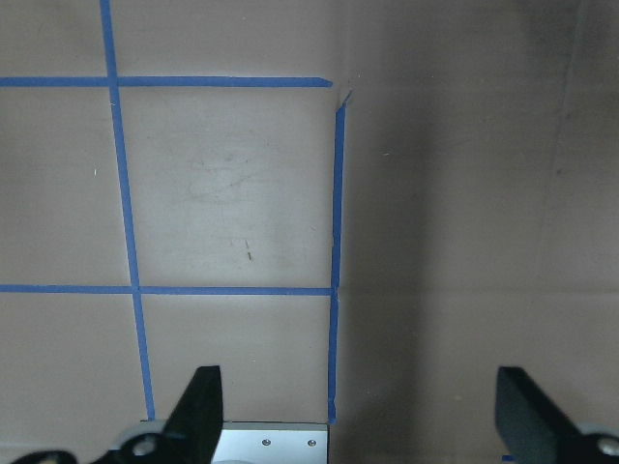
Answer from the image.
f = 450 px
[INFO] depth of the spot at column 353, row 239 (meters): 0.479
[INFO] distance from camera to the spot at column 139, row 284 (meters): 0.495
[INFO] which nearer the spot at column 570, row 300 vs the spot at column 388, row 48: spot at column 388, row 48
